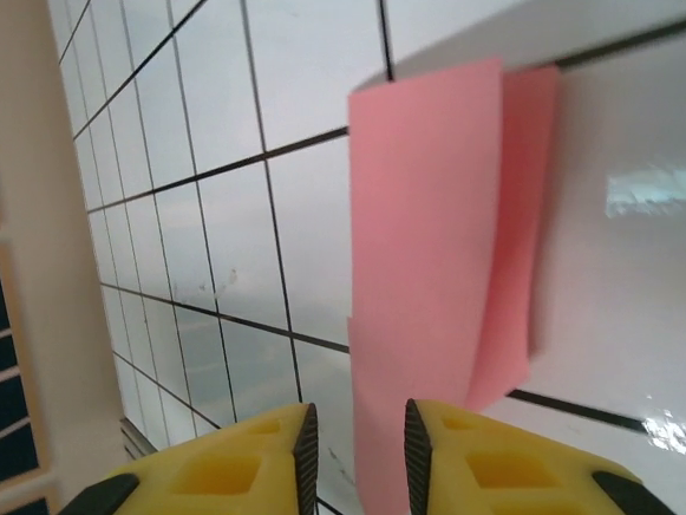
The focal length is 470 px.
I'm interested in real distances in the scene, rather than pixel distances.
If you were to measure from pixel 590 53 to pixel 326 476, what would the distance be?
0.240 meters

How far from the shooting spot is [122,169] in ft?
1.569

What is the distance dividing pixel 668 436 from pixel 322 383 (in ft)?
0.529

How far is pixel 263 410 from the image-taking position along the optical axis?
31.2cm

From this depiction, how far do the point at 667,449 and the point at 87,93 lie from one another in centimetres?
61.1

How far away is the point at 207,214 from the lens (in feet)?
1.074

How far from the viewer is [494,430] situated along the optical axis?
0.074 metres

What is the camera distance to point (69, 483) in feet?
2.231

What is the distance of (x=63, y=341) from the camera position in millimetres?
665

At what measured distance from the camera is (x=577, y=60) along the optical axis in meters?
0.121

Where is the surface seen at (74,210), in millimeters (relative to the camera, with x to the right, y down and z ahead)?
(-383, -67, 668)

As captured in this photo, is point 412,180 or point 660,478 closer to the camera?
point 660,478

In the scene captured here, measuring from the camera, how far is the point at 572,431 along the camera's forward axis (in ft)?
0.464

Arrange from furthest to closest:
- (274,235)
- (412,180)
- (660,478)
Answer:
(274,235) → (412,180) → (660,478)

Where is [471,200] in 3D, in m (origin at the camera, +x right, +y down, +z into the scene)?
(0.042, -0.019, 0.151)

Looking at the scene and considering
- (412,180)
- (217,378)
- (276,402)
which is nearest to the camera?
(412,180)

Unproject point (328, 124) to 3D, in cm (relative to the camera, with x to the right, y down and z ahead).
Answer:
(-0.6, -5.9, 20.6)

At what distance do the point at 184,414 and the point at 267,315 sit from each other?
232mm

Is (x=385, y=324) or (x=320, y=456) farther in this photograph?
(x=320, y=456)

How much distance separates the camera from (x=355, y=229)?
20.2 cm

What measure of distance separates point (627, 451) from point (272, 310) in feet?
0.638

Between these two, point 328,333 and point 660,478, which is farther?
point 328,333

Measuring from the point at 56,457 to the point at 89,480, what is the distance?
62 millimetres
